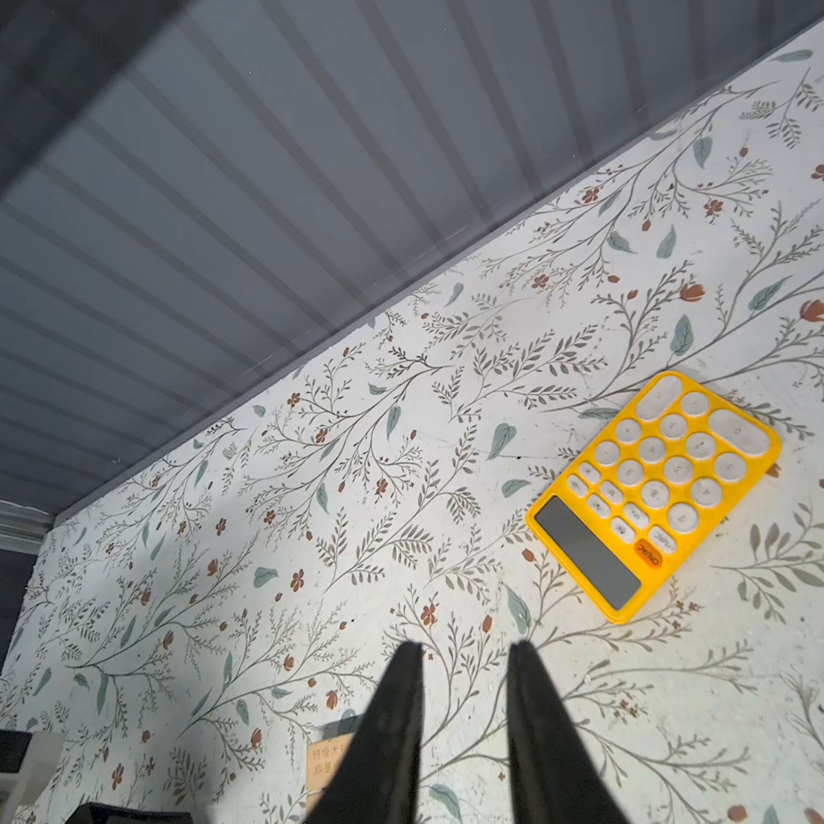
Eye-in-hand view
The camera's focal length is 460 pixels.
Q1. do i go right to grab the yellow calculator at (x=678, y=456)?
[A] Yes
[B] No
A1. A

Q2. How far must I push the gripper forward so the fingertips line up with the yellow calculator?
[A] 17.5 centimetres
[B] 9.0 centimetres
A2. A

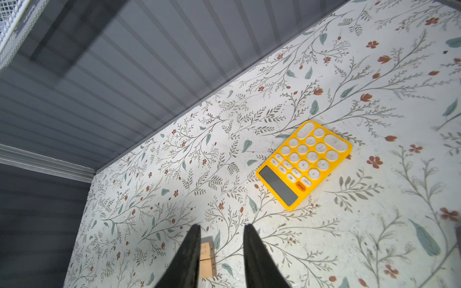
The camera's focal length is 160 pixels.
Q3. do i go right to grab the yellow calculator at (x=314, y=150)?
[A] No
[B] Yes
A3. B

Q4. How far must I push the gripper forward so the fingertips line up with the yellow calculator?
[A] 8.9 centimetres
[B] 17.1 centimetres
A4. B

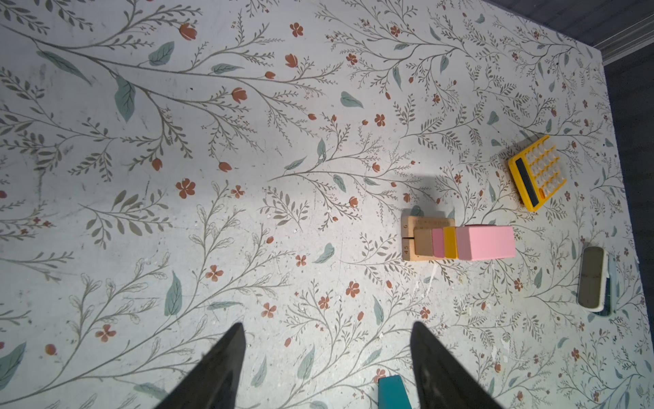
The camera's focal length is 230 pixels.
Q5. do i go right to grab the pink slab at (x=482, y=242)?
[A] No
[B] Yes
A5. B

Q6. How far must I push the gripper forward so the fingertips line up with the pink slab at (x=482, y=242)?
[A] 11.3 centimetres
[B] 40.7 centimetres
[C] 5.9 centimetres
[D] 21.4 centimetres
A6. A

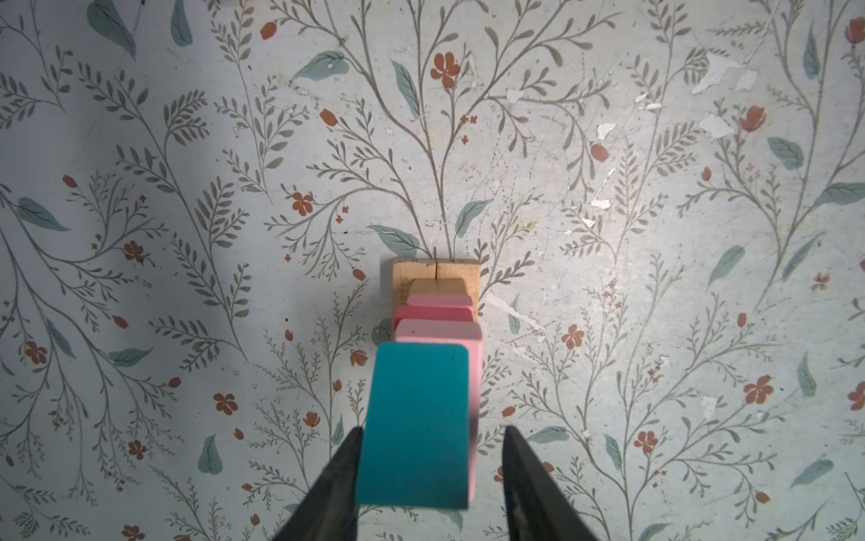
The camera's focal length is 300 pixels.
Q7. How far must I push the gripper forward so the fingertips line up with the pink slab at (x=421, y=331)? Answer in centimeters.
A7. 2.2 centimetres

